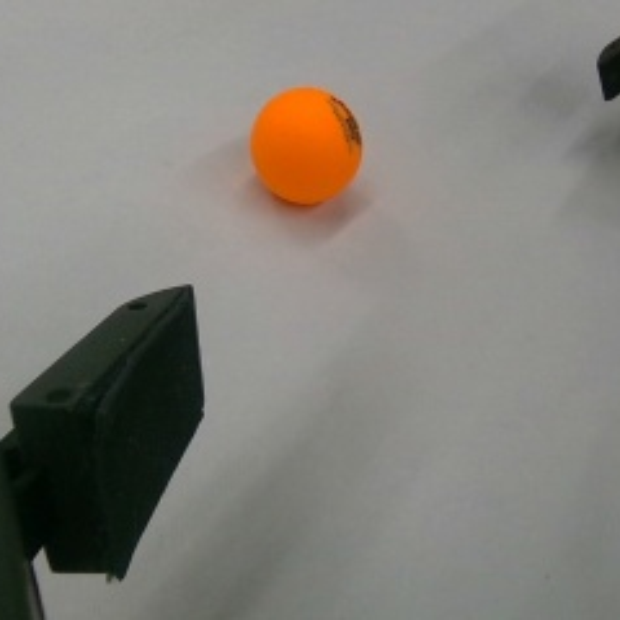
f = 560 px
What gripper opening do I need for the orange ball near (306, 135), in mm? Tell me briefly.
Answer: Edge to edge, the orange ball near (306, 135) spans 37 mm.
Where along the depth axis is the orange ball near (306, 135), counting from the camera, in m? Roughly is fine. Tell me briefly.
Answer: The distance between the lens and the orange ball near (306, 135) is 0.19 m.
